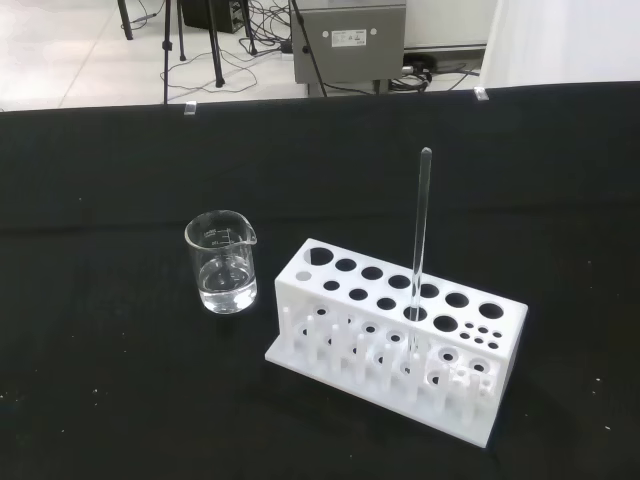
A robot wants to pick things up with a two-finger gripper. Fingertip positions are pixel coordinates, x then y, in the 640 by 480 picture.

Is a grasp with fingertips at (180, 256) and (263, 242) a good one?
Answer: Yes

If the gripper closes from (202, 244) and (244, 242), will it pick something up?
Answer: No

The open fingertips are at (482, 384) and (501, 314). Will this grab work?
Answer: No

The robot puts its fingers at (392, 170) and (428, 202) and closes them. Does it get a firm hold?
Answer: Yes

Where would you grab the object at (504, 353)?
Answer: [[405, 189], [414, 171]]

